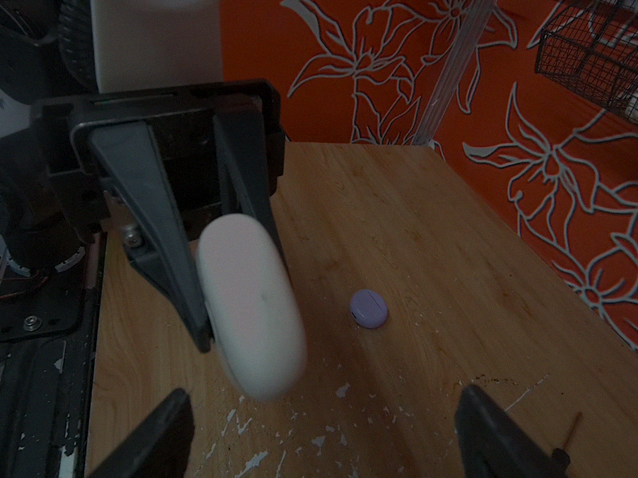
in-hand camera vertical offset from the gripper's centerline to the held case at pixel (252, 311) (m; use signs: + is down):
-0.024
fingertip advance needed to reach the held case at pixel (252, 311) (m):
0.008
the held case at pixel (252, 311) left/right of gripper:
left
